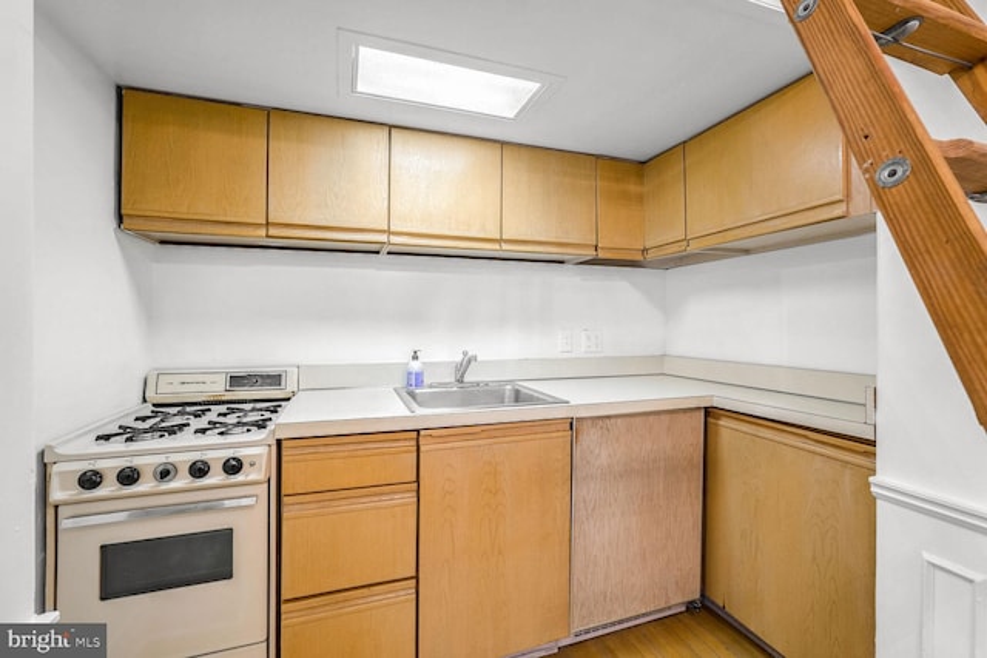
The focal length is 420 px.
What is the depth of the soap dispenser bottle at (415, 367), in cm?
196.6
